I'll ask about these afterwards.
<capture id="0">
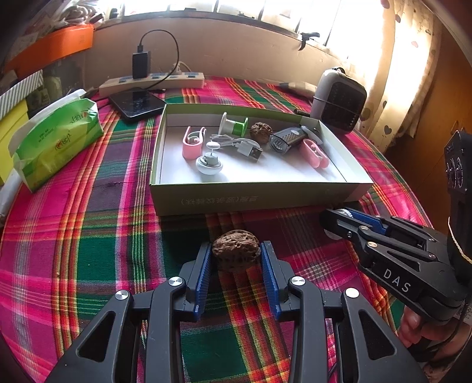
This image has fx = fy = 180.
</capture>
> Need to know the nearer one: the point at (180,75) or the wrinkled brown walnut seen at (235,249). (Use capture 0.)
The wrinkled brown walnut seen at (235,249).
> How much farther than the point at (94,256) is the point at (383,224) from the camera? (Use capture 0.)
About 2.5cm.
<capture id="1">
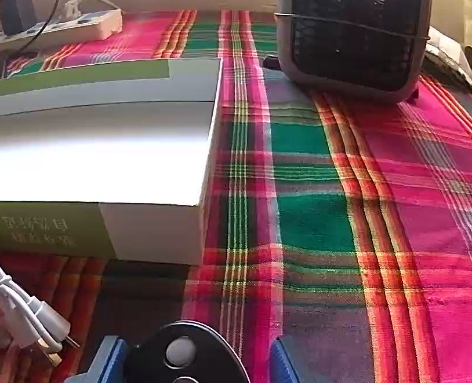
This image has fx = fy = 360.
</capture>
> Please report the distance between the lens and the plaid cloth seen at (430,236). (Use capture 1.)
About 16.8cm.
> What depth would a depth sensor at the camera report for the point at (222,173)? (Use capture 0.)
About 18.1cm.
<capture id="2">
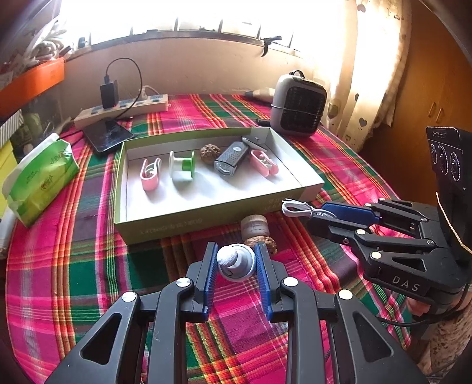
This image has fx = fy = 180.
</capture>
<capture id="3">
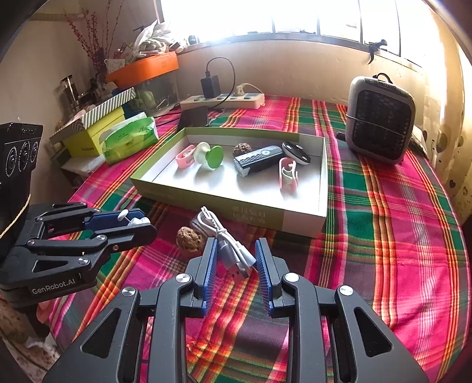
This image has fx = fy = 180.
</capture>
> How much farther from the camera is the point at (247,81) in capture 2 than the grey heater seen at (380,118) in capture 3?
36.7cm.
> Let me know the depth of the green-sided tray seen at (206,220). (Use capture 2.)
About 17.2cm.
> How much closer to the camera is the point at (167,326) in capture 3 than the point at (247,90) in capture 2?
52.8cm.
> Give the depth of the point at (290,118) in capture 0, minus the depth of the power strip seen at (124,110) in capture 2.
-7.9cm.
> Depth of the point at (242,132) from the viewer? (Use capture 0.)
About 20.4cm.
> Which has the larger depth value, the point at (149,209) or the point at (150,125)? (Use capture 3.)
The point at (150,125).
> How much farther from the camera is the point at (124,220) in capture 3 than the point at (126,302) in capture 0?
8.0cm.
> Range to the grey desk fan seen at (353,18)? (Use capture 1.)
About 23.2cm.
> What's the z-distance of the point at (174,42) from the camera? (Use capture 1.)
About 38.1cm.
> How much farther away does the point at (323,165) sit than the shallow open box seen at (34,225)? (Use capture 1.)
About 7.2cm.
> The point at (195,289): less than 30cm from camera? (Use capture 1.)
Yes.
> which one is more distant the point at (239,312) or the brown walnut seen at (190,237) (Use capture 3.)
The brown walnut seen at (190,237).
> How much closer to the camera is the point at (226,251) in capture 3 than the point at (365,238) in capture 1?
5.1cm.
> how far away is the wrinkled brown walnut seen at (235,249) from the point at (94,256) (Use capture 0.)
About 10.9cm.
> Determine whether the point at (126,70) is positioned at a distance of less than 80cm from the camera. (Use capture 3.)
Yes.
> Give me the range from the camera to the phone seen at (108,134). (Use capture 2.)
About 26.6cm.
